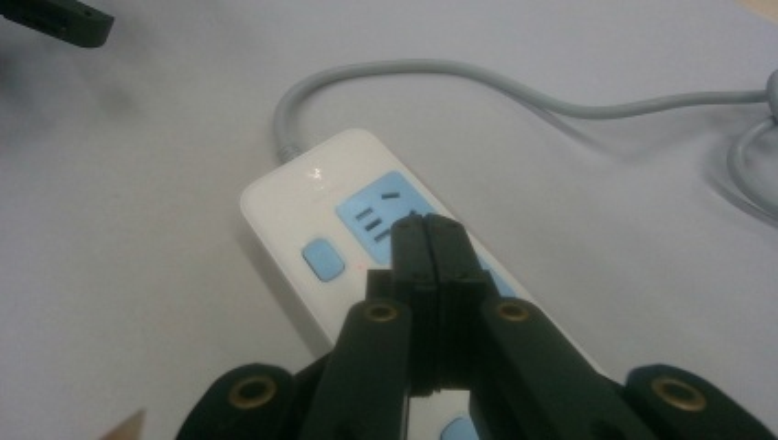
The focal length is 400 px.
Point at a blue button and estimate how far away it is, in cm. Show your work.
Position in the image: (323, 257)
Opposite edges: (310, 241), (335, 275)
Span in the image = sqrt((335 - 310)^2 + (275 - 241)^2) = 42 px
Physical span ≈ 1.7 cm
Distance from the camera = focal length * physical span / span in the image = 400 * 1.7 / 42 = 16.2 cm
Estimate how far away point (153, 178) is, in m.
0.204
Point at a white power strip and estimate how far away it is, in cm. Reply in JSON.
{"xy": [367, 239], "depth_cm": 16.1}
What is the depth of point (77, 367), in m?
0.162
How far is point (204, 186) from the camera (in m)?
0.204
